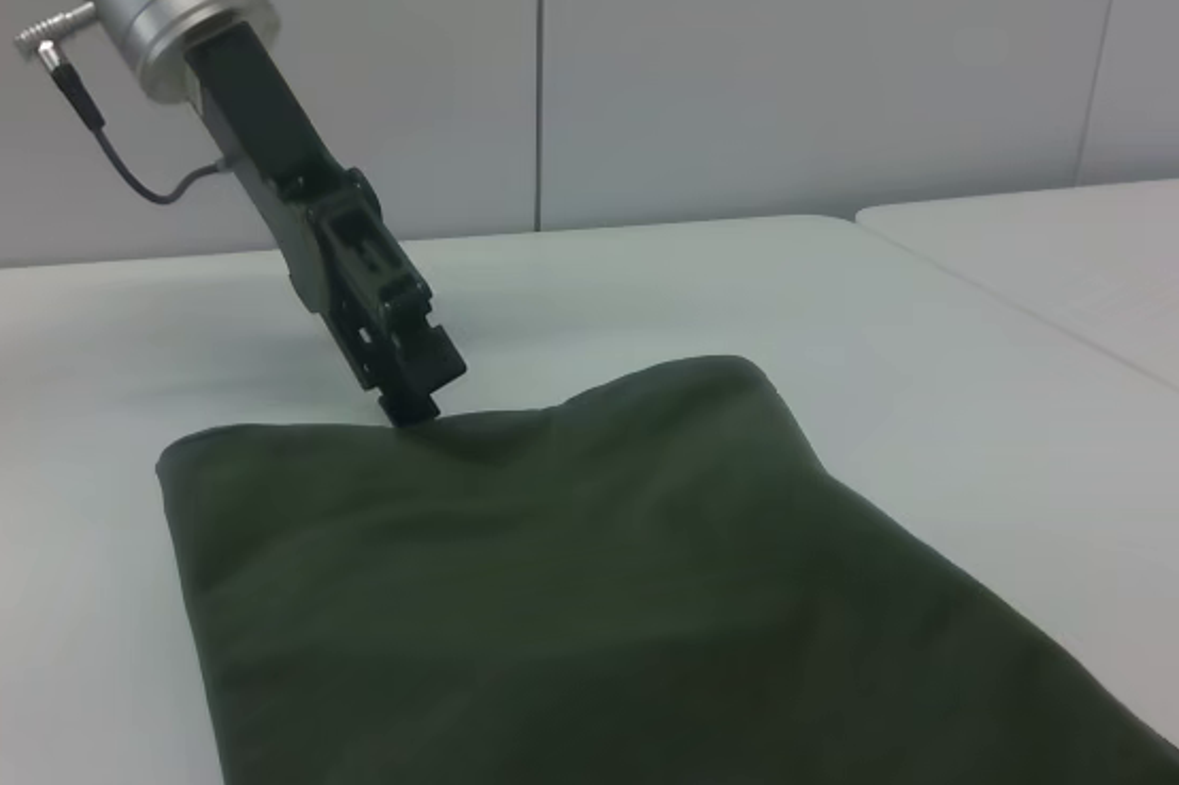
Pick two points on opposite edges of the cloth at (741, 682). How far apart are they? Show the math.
Actual size ~ 25.3 cm
Edge pixels: (207, 682), (1097, 682)
Size in pixels = 1097 - 207 = 890 px
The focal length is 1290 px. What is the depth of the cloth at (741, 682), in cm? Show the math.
Distance = focal length * actual size / size in pixels = 1290 * 25.3 / 890 = 36.7 cm
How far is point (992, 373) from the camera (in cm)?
59.7
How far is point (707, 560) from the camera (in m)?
0.43
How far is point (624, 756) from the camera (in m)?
0.33
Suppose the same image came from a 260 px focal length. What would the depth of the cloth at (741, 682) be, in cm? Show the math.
Distance = focal length * actual size / size in pixels = 260 * 25.3 / 890 = 7.4 cm
